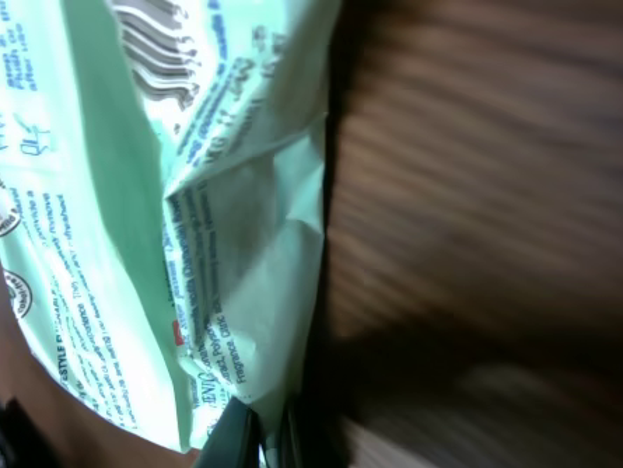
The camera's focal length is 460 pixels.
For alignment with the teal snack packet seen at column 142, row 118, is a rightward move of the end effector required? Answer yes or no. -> no
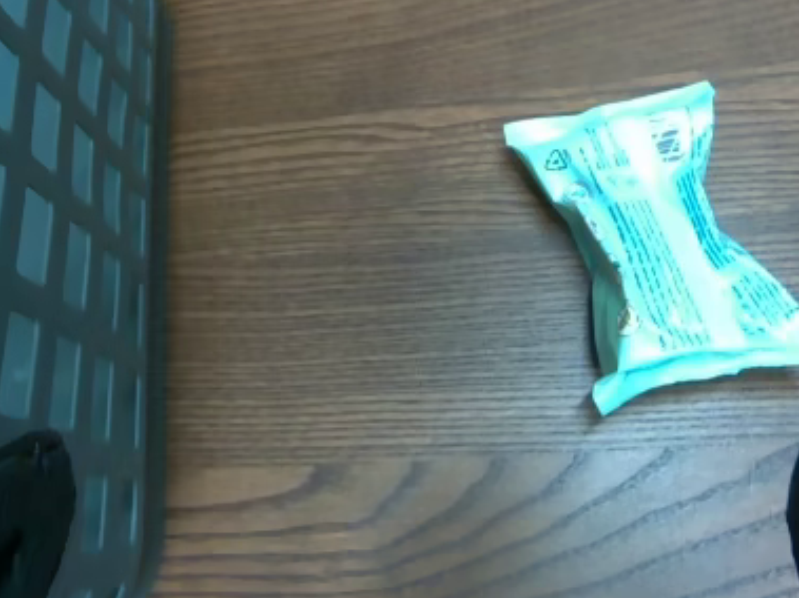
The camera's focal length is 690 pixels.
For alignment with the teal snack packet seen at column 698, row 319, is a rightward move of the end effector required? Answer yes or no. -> yes
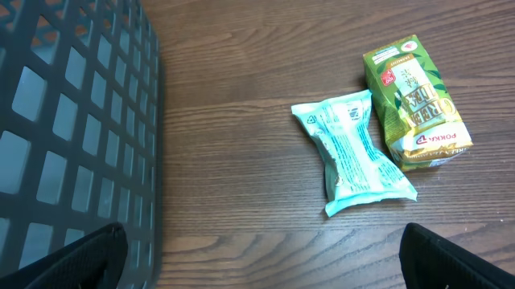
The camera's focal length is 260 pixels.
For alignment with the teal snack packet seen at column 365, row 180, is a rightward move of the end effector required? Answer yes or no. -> yes
